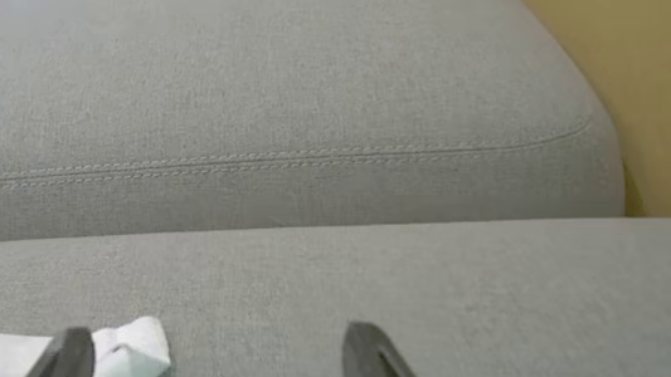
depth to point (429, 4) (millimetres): 561
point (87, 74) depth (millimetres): 460
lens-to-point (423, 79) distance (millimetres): 461
